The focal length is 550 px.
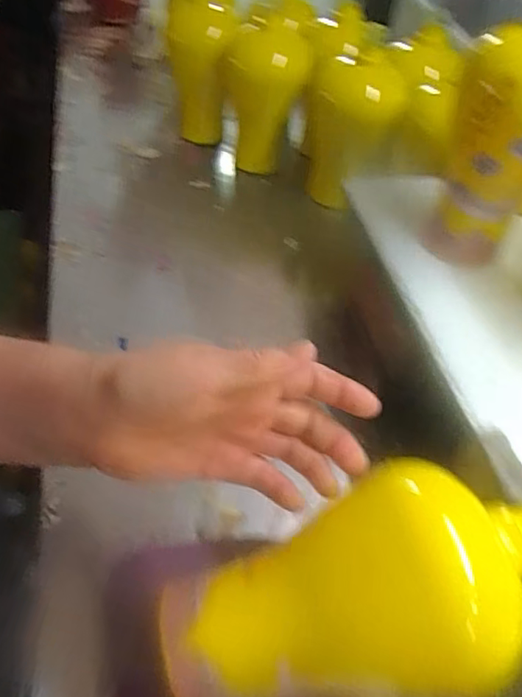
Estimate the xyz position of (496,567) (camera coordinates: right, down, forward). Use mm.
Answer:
(112, 104, 271)

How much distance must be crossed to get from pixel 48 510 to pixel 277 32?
21.88 inches

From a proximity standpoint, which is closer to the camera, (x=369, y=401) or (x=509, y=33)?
(x=369, y=401)

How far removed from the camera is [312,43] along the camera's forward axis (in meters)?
0.677

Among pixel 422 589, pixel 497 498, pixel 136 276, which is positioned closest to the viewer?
pixel 422 589

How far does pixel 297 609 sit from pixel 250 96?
24.50 inches

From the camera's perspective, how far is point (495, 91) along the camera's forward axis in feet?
1.214

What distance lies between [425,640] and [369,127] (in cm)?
53.7

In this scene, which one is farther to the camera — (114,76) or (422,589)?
(114,76)

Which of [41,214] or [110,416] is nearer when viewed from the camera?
[110,416]

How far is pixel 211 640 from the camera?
27.3 centimetres

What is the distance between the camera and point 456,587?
10.27 inches

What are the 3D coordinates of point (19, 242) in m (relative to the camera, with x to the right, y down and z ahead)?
(-0.515, -0.226, 1.139)

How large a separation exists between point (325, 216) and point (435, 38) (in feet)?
0.776

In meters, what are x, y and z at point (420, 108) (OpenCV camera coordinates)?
(0.173, -0.264, 0.601)

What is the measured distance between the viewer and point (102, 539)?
0.426 meters

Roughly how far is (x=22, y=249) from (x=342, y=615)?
3.585 ft

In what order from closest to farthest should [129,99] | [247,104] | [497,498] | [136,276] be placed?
[497,498], [136,276], [247,104], [129,99]

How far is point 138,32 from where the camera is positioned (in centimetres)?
100.9

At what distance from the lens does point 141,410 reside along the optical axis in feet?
0.906

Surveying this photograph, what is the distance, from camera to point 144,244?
0.635 m

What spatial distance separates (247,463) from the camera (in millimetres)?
329
